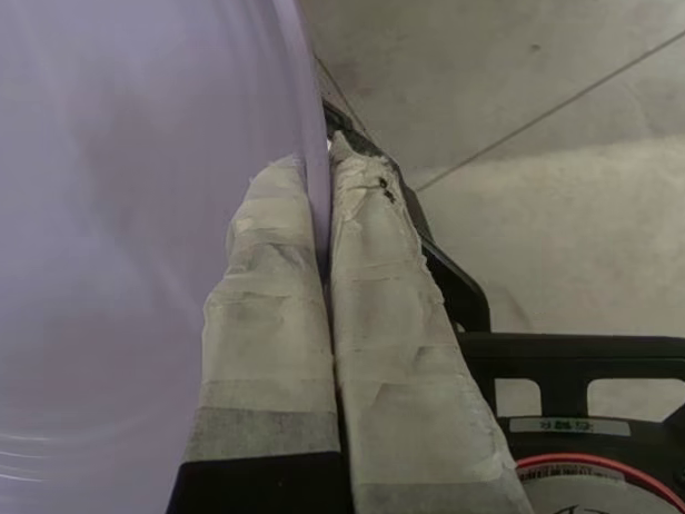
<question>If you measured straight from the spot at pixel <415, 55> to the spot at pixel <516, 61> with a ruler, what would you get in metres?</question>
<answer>0.092 metres</answer>
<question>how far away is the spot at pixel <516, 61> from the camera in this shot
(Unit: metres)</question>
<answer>0.670 metres</answer>
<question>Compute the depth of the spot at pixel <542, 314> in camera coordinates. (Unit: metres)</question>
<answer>0.736 metres</answer>
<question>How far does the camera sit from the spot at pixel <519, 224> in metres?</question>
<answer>0.714 metres</answer>
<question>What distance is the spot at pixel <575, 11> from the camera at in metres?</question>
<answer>0.648 metres</answer>
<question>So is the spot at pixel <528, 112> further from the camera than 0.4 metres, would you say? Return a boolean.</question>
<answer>true</answer>
